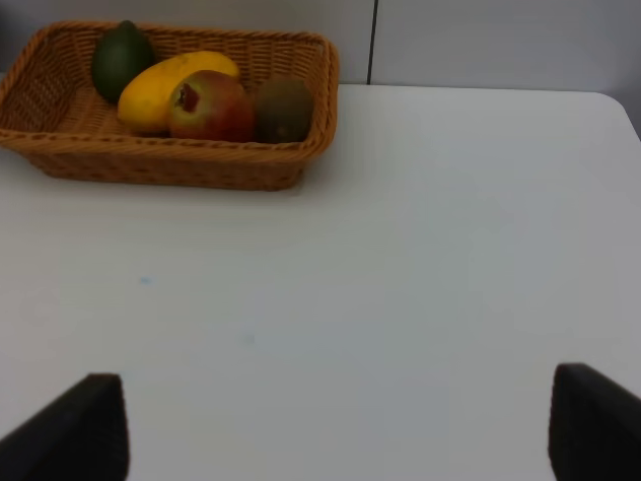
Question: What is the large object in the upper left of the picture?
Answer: A brown woven basket

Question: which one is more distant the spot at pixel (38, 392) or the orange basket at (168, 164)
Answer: The orange basket at (168, 164)

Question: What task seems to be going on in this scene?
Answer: Probably moving fruit into or out of a basket

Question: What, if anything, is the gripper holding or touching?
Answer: The gripper isn't holding or touching anything.

